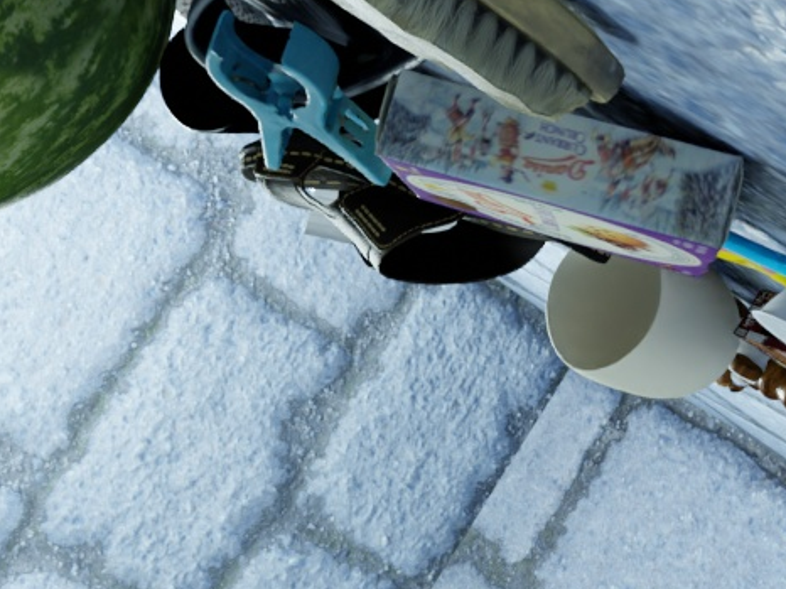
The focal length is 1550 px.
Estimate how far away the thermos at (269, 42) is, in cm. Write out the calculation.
Opposite edges: (159, 88), (383, 88)
Physical span parallel to the image plane ≈ 13.2 cm
Span in the image = 383 - 159 = 224 px
Distance = focal length × physical span / span in the image = 1550 × 13.2 / 224 = 91.3 cm
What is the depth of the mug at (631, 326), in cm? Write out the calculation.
Opposite edges: (545, 322), (739, 322)
Physical span parallel to the image plane ≈ 12.3 cm
Span in the image = 739 - 545 = 194 px
Distance = focal length × physical span / span in the image = 1550 × 12.3 / 194 = 98.3 cm
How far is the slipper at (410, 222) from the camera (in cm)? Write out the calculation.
Opposite edges: (242, 147), (521, 267)
Physical span parallel to the image plane ≈ 18.5 cm
Span in the image = √((521 - 242)² + (267 - 147)²) = 304 px
Distance = focal length × physical span / span in the image = 1550 × 18.5 / 304 = 94.3 cm
